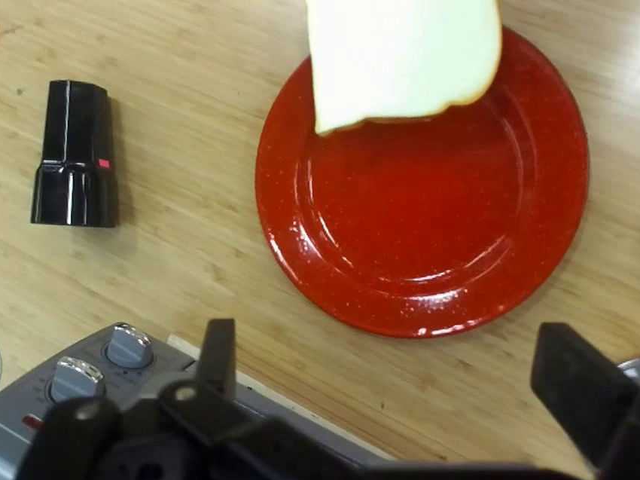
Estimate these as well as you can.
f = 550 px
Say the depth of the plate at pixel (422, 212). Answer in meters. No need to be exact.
0.46 meters, roughly.

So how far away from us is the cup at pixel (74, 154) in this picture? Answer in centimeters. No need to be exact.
Around 50 centimeters.

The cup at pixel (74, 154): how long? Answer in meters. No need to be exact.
It comes to about 0.13 meters.

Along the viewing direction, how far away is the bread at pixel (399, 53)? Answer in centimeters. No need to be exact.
Roughly 39 centimeters.

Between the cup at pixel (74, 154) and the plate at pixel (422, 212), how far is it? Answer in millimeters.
About 311 millimeters.

